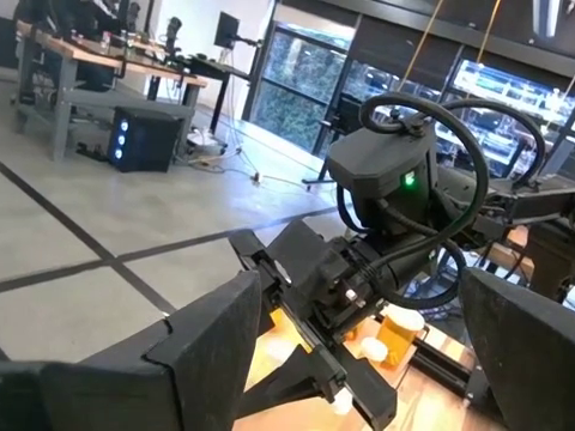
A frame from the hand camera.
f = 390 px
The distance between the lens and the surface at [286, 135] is 530 cm.
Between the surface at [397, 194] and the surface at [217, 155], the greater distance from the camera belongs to the surface at [217, 155].
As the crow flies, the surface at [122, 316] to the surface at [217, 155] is 304 cm.
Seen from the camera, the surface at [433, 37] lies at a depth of 441 cm.
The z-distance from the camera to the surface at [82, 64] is 319 cm.
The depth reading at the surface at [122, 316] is 186 cm.
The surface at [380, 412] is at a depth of 22 cm.
